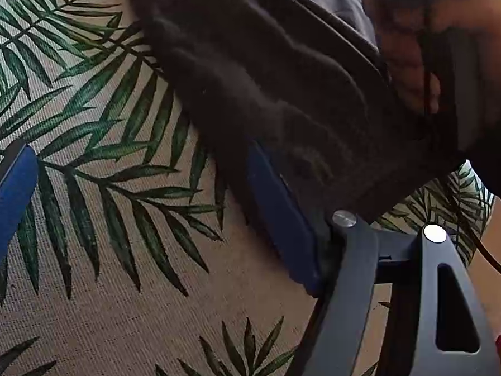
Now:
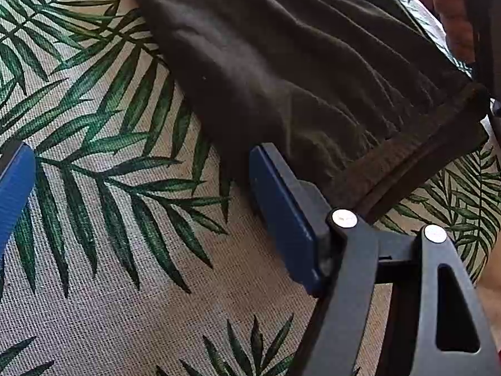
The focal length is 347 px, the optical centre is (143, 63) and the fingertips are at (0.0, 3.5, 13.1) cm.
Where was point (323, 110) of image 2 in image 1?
[313, 128]
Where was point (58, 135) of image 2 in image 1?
[62, 141]
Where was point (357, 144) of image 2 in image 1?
[343, 162]
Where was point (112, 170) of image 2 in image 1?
[114, 177]
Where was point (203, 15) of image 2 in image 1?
[201, 34]
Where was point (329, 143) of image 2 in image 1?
[318, 160]
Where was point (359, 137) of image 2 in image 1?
[346, 156]
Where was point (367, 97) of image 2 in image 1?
[354, 119]
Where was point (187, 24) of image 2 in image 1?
[187, 41]
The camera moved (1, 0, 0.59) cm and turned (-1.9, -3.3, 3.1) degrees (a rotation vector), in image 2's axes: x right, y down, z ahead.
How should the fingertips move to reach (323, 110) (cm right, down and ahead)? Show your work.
Same point in image 1: (313, 128)
Lens distortion: large, but it mostly cancels out here
Corrected for the turn = (313, 128) rotated by (1.9, 3.3, -3.1) degrees = (341, 108)
Disparity in x = 341 − 323 = 18 px
Pixels from centre = 341 − 143 = 198 px
Depth = (focal length × move right − pixels from centre × move ahead) ÷ disparity = (347 × 1 − 198 × 0.59) ÷ 18 = (347 − 116.82) ÷ 18 = 230.18 ÷ 18 = 12.8 cm
Right of the camera ≈ 7.4 cm
Down from the camera ≈ 1.9 cm
Offset = (right, down, depth) − fingertips = (7.4, 1.9, 12.8) − (0.0, 3.5, 13.1) = (7.4, -1.6, -0.3) cm
Between the fingers? no
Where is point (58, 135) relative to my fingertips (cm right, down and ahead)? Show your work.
Same point in image 1: (62, 141)
Lens distortion: small
Corrected for the turn = (62, 141) rotated by (1.9, 3.3, -3.1) degrees = (87, 132)
Disparity in x = 87 − 58 = 29 px
Pixels from centre = 87 − 143 = -56 px
Depth = (focal length × move right − pixels from centre × move ahead) ÷ disparity = (347 × 1 − (-56) × 0.59) ÷ 29 = (347 − (-33.04)) ÷ 29 = 380.04 ÷ 29 = 13.1 cm
Right of the camera = (x − centre x) × depth ÷ focal length = (58 − 143) × 13.1 ÷ 347 = -3.2 cm
Down from the camera = (y − centre y) × depth ÷ focal length = (135 − 63) × 13.1 ÷ 347 = 2.7 cm
Offset = (right, down, depth) − fingertips = (-3.2, 2.7, 13.1) − (0.0, 3.5, 13.1) = (-3.2, -0.8, 0.0) cm
Between the fingers? maybe
